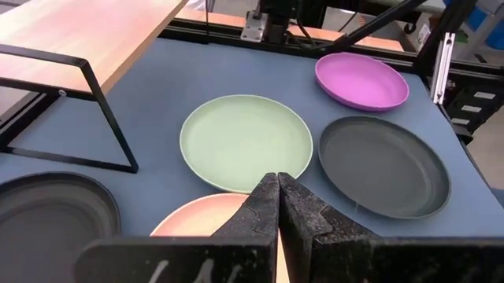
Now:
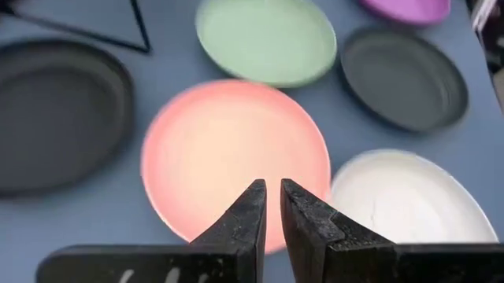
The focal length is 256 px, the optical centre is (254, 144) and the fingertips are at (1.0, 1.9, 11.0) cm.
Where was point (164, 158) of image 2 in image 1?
out of view
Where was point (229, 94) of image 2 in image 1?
[219, 205]
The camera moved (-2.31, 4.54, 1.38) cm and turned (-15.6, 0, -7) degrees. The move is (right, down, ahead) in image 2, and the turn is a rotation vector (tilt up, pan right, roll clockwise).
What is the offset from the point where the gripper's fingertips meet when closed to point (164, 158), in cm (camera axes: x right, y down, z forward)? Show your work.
Same point in image 1: out of view, so can't triangulate
Depth by eye ≈ 26.1 cm
Right of the camera = (x − centre x) × depth ÷ focal length = (164 − 254) × 26.1 ÷ 256 = -9.2 cm
Down from the camera = (y − centre y) × depth ÷ focal length = (158 − 144) × 26.1 ÷ 256 = 1.4 cm
Offset = (right, down, depth) − fingertips = (-9.2, 1.4, 26.1) − (1.0, 1.9, 11.0) = (-10.2, -0.5, 15.1) cm
Between the fingers? no
